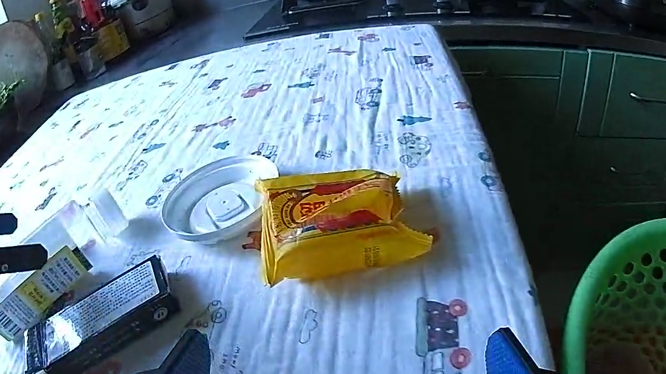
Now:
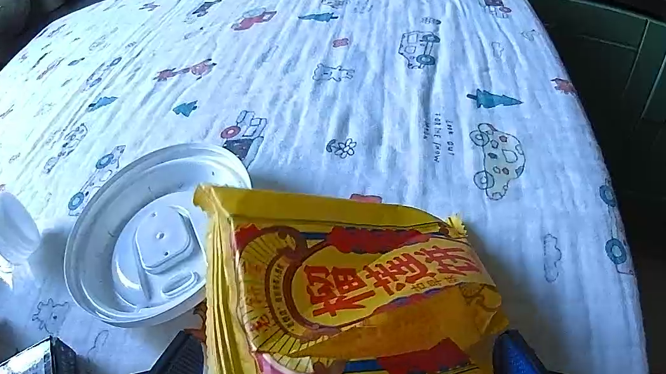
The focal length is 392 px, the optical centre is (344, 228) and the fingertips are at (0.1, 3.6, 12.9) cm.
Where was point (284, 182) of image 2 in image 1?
[292, 172]
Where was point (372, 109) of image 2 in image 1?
[340, 133]
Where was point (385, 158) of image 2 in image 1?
[348, 156]
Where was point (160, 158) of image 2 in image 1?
[216, 166]
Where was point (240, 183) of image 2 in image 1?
[269, 170]
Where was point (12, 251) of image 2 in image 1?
[114, 224]
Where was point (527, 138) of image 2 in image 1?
[433, 136]
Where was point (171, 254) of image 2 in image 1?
[231, 209]
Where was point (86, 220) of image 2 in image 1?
[171, 200]
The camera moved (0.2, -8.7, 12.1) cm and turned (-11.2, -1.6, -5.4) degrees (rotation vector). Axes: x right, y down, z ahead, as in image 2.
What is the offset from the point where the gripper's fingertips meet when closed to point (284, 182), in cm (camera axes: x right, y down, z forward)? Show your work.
Match in image 1: (292, 172)
Lens distortion: small
With the camera's turn undone = (292, 172) rotated by (11.2, 1.6, 5.4) degrees = (310, 86)
Disparity in y = 86 − 182 = -96 px
Pixels from centre = 86 − 228 = -142 px
Depth = (focal length × move down − pixels from centre × move ahead) ÷ disparity = (392 × (-8.7) − (-142) × 12.1) ÷ (-96) = (-3410.4 − (-1718.2)) ÷ (-96) = -1692.2 ÷ (-96) = 17.6 cm
Right of the camera = (x − centre x) × depth ÷ focal length = (284 − 344) × 17.6 ÷ 392 = -2.7 cm
Down from the camera = (y − centre y) × depth ÷ focal length = (182 − 228) × 17.6 ÷ 392 = -2.1 cm
From the fingertips = (right, down, depth) − fingertips = (-2.7, -2.1, 17.6) − (0.1, 3.6, 12.9) = (-2.8, -5.7, 4.7) cm
Between the fingers? no
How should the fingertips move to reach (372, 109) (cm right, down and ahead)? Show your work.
Match in image 1: (340, 133)
Lens distortion: small
With the camera's turn undone = (340, 133) rotated by (11.2, 1.6, 5.4) degrees = (364, 47)
Disparity in y = 47 − 109 = -62 px
Pixels from centre = 47 − 228 = -181 px
Depth = (focal length × move down − pixels from centre × move ahead) ÷ disparity = (392 × (-8.7) − (-181) × 12.1) ÷ (-62) = (-3410.4 − (-2190.1)) ÷ (-62) = -1220.3 ÷ (-62) = 19.7 cm
Right of the camera ≈ 1.5 cm
Down from the camera ≈ -6.2 cm
From the fingertips = (right, down, depth) − fingertips = (1.5, -6.2, 19.7) − (0.1, 3.6, 12.9) = (1.4, -9.8, 6.8) cm
Between the fingers? no
